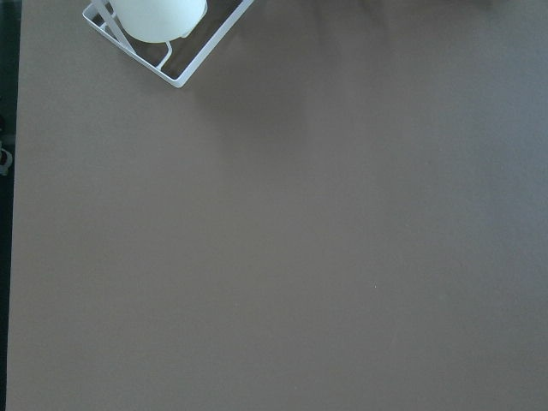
point (x=19, y=318) z distance from camera	37.0 cm
measured distance point (x=360, y=120) to point (x=107, y=109)	25.6 cm
depth to point (x=218, y=297)	36.7 cm
point (x=289, y=166) camera distance	38.9 cm
camera range to point (x=360, y=120)	39.5 cm
